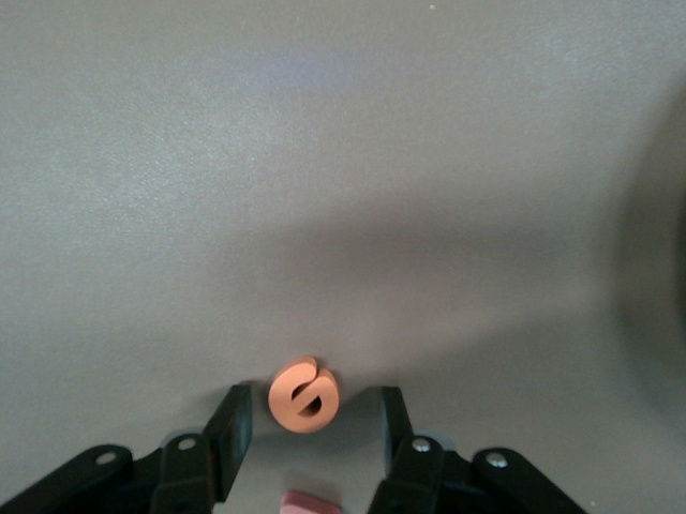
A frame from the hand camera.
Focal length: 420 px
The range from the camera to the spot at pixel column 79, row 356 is 15.6 centimetres.
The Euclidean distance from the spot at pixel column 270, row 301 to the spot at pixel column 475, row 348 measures 7.9 centimetres.
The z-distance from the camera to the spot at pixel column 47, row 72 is 14.3 centimetres.
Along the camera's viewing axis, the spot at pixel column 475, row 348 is 15.7 centimetres out.
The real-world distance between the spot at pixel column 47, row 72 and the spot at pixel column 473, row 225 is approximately 15.9 centimetres.
